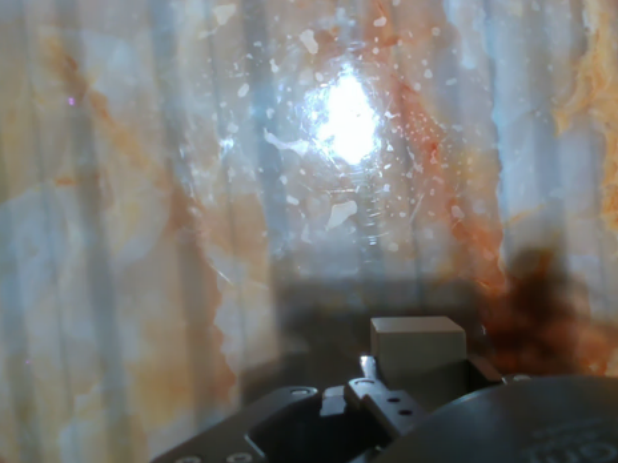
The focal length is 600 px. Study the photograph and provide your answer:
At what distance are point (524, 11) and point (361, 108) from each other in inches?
3.62

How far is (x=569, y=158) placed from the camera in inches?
11.68

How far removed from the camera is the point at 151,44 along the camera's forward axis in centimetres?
29.7

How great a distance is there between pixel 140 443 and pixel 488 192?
21.5cm

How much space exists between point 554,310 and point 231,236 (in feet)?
0.545

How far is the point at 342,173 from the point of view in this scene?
298 mm

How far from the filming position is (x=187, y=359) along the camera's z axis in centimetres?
30.3

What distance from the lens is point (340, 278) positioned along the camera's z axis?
0.301m

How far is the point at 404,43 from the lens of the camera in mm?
295

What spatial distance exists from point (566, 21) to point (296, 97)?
13.7cm

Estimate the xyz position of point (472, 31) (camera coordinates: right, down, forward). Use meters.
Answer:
(0.080, -0.098, 0.294)

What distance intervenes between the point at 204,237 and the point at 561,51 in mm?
198

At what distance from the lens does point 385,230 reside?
30.0 centimetres

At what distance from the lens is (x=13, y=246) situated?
0.303 meters

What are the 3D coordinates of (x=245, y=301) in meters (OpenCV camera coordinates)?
(-0.032, 0.035, 0.302)

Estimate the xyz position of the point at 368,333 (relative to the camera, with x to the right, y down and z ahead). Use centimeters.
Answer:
(3.0, 5.1, 30.2)

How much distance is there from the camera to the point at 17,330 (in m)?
0.305

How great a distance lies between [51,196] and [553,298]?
0.835 ft
